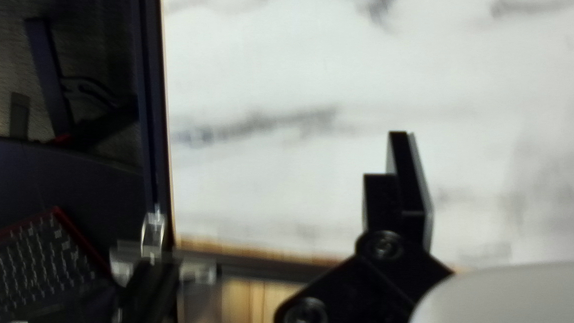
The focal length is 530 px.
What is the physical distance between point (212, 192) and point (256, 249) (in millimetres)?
71

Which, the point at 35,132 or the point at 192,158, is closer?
the point at 192,158

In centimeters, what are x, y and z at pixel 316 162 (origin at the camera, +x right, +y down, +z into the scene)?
(2.6, 0.1, 45.4)

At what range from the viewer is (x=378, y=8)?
0.38 m

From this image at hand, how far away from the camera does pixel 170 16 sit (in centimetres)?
40.7

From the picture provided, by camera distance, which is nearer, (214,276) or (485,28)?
(485,28)

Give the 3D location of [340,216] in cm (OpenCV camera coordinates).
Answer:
(5.0, 5.0, 47.9)

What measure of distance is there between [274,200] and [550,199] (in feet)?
0.80

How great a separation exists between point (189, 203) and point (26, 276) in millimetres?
442

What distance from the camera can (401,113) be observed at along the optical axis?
42.0 cm

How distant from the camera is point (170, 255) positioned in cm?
49.6

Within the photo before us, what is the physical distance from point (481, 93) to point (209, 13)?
221 millimetres

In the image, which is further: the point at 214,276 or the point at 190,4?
the point at 214,276

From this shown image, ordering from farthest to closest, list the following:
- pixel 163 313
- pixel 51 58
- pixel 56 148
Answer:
pixel 51 58, pixel 56 148, pixel 163 313

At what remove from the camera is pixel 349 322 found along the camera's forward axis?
94 millimetres

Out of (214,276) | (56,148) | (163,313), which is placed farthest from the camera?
(56,148)

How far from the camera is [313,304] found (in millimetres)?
97

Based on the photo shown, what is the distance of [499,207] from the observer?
0.45 m

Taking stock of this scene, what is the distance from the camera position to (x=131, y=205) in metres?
0.74

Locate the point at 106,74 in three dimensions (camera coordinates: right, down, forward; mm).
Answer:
(-471, -231, 1434)

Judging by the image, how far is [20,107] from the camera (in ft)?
4.95

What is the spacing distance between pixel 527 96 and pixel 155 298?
0.34 meters

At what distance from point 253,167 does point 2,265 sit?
0.53 m
